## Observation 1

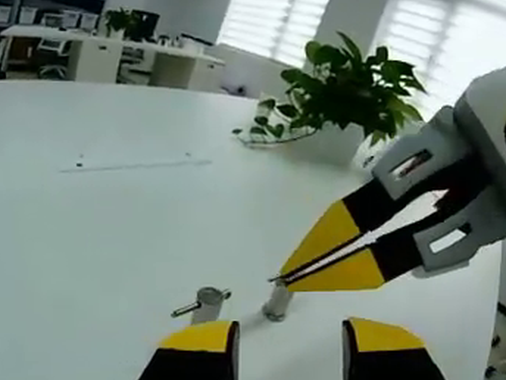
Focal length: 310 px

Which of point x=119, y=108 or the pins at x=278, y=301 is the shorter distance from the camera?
the pins at x=278, y=301
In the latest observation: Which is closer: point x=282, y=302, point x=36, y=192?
point x=282, y=302
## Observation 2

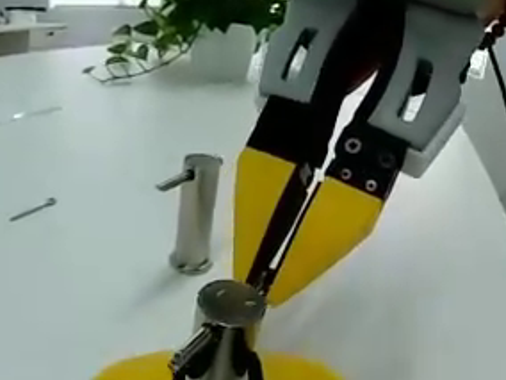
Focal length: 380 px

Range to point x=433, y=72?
0.118 m
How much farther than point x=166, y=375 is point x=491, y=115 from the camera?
1.835 m
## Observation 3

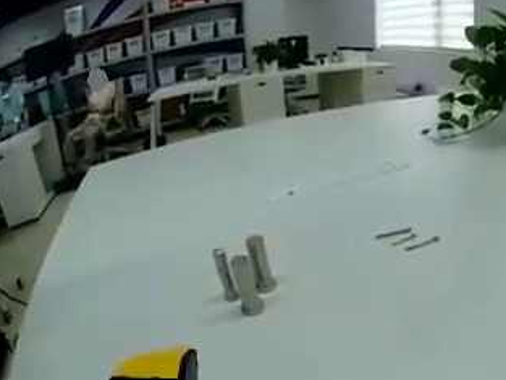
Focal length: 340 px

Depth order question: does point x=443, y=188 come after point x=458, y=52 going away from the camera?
no
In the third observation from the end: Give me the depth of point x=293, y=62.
3.098 m
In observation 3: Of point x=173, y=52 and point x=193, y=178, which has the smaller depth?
point x=193, y=178
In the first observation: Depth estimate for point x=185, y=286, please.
0.296 m
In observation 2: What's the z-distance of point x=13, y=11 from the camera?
2.794 m
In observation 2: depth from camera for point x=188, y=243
0.202 m
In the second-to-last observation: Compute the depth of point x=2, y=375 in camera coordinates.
0.117 m
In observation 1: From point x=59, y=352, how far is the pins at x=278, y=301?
0.202 m
